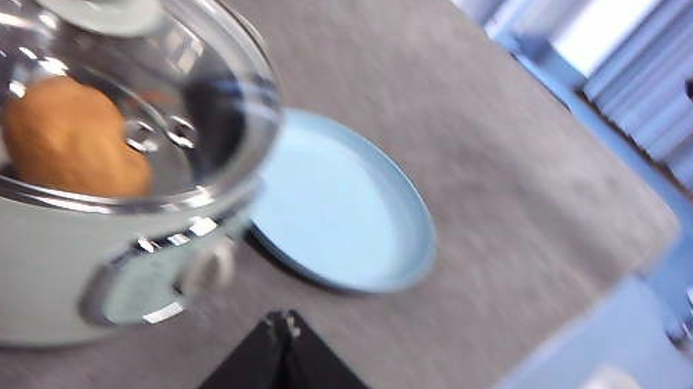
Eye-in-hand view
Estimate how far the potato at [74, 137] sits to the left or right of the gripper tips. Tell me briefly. It's 4 in left.
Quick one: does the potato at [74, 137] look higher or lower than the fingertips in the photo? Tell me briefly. In the photo, the potato at [74, 137] appears higher than the fingertips.
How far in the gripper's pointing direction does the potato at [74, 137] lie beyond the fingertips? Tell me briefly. 8 in.
